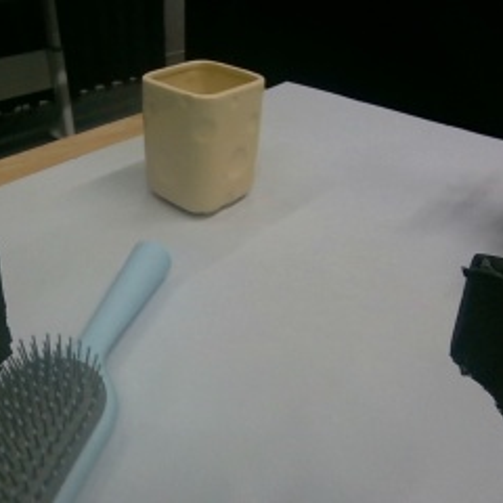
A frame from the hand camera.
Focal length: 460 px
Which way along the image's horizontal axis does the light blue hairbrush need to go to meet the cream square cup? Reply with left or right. right
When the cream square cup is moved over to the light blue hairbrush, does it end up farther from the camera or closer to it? closer
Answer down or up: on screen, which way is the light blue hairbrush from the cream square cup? down
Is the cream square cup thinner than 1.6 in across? no
